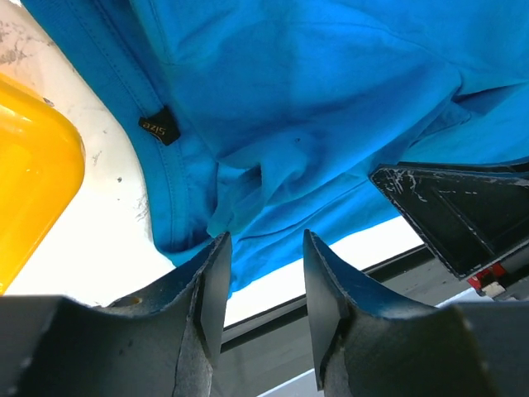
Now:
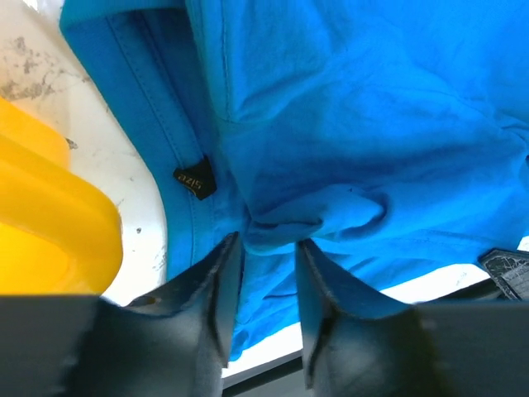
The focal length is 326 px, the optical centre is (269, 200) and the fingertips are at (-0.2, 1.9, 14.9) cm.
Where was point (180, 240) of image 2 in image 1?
[157, 186]
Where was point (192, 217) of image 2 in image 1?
[163, 164]
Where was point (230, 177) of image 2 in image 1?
[189, 123]
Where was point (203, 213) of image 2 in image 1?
[173, 159]
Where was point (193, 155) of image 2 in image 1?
[153, 104]
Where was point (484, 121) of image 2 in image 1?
[425, 54]
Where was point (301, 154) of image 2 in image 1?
[249, 97]
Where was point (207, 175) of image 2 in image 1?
[169, 122]
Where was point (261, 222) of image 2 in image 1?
[226, 166]
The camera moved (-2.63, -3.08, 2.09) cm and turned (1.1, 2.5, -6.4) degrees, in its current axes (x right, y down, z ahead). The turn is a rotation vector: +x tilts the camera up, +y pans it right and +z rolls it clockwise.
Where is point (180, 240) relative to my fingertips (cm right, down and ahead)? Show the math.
Same point in image 1: (157, 186)
Lens distortion: small
Corrected for the turn = (157, 186) rotated by (-1.1, -2.5, 6.4) degrees = (143, 179)
Disparity in y = 179 - 240 = -61 px
Pixels from centre = 179 - 200 = -21 px
Depth = (focal length * move down - pixels from centre * move ahead) / disparity = (326 * (-3.08) - (-21) * 2.09) / (-61) = (-1004.08 - (-43.89)) / (-61) = -960.19 / (-61) = 15.7 cm
Right of the camera = (x - centre x) * depth / focal length = (180 - 269) * 15.7 / 326 = -4.3 cm
Down from the camera = (y - centre y) * depth / focal length = (240 - 200) * 15.7 / 326 = 1.9 cm
Offset = (right, down, depth) - fingertips = (-4.3, 1.9, 15.7) - (-0.2, 1.9, 14.9) = (-4.1, 0.0, 0.8) cm
Would closing now pinch that exact spot? maybe
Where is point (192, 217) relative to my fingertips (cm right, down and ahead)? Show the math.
Same point in image 1: (163, 164)
Lens distortion: small
Corrected for the turn = (163, 164) rotated by (-1.1, -2.5, 6.4) degrees = (152, 157)
Disparity in y = 157 - 217 = -60 px
Pixels from centre = 157 - 200 = -43 px
Depth = (focal length * move down - pixels from centre * move ahead) / disparity = (326 * (-3.08) - (-43) * 2.09) / (-60) = (-1004.08 - (-89.87)) / (-60) = -914.21 / (-60) = 15.2 cm
Right of the camera = (x - centre x) * depth / focal length = (192 - 269) * 15.2 / 326 = -3.6 cm
Down from the camera = (y - centre y) * depth / focal length = (217 - 200) * 15.2 / 326 = 0.8 cm
Offset = (right, down, depth) - fingertips = (-3.6, 0.8, 15.2) - (-0.2, 1.9, 14.9) = (-3.4, -1.1, 0.3) cm
Would closing now pinch that exact spot? maybe
